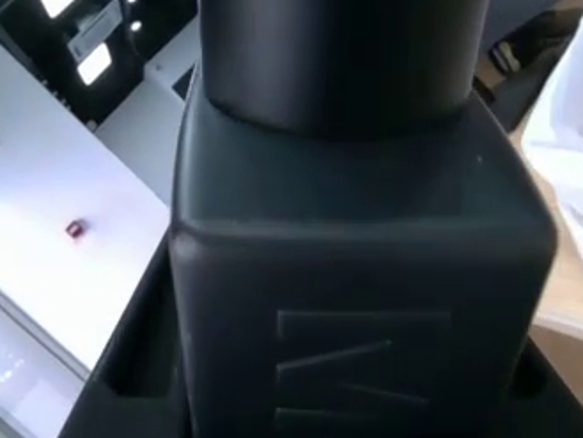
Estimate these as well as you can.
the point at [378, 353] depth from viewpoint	61 millimetres
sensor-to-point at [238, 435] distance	68 millimetres
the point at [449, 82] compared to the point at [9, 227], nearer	The point at [449, 82]
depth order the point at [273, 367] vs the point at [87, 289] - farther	The point at [87, 289]
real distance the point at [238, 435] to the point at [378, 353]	20 millimetres
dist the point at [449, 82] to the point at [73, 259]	3621 millimetres
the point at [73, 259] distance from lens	3421 millimetres
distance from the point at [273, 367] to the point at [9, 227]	3677 millimetres
